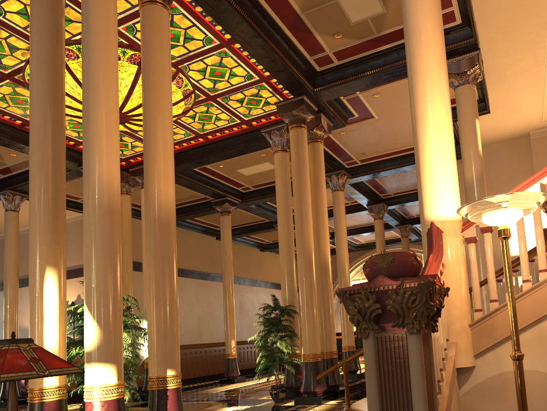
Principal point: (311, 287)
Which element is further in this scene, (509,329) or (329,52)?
(329,52)

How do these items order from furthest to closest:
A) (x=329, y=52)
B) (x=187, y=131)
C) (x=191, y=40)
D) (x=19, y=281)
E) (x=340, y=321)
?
(x=340, y=321), (x=19, y=281), (x=187, y=131), (x=329, y=52), (x=191, y=40)

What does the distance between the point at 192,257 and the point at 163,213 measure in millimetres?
14240

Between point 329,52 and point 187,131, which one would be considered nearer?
point 329,52

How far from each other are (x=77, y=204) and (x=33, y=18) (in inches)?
436

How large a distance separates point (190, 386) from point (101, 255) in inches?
418

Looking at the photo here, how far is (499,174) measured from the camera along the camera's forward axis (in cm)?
1312

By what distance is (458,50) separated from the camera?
26.0 feet

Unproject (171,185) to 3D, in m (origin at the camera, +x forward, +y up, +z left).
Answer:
(5.44, 1.20, 1.64)

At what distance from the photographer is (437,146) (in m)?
3.98

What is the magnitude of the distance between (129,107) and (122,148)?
3200 mm

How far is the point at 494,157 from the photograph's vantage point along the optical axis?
520 inches

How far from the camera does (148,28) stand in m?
5.55

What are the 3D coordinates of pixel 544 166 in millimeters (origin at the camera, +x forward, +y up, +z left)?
(12434, 3267, -6219)

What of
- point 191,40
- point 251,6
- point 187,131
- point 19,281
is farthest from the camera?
point 19,281

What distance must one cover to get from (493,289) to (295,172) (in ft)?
19.7

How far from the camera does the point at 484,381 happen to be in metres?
3.82

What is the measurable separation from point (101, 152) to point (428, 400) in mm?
4039

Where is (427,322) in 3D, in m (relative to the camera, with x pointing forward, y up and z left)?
(2.22, -0.16, -0.56)

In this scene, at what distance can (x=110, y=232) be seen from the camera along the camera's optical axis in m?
4.57

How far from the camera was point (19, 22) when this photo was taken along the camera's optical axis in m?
6.91

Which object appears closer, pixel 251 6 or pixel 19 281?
pixel 251 6

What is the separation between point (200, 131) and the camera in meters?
10.9
